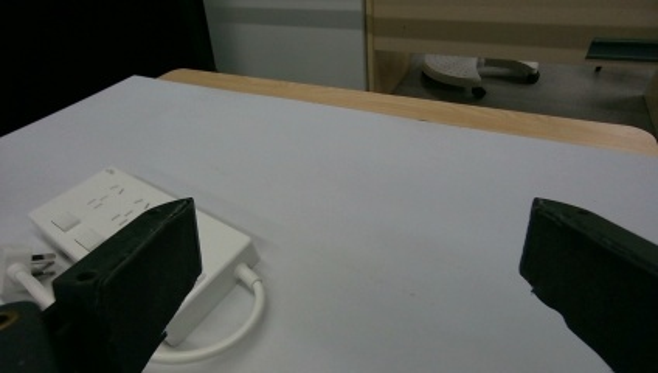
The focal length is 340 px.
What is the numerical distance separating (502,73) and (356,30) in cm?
92.8

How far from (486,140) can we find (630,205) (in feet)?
0.452

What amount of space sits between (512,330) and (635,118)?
1689mm

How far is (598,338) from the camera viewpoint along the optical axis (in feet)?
0.227

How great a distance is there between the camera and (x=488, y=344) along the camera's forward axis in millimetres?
205

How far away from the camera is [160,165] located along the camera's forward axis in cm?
39.5

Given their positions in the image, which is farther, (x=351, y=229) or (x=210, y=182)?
(x=210, y=182)

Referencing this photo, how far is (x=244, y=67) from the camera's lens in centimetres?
168.3

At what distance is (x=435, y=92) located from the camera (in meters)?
1.729

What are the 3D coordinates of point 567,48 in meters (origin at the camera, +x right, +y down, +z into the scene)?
(0.850, -0.488, 1.191)

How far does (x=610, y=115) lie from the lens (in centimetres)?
142.3

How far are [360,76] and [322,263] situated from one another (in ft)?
4.500

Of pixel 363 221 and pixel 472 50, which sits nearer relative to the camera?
pixel 363 221

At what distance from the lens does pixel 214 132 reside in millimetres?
442

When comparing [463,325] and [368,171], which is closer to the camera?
[463,325]

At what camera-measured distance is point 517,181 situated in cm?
31.6

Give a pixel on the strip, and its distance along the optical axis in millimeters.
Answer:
[117, 216], 293 millimeters

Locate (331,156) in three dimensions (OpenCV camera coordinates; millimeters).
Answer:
(3, -33, 376)

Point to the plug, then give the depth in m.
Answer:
(27, 260), 0.256 m
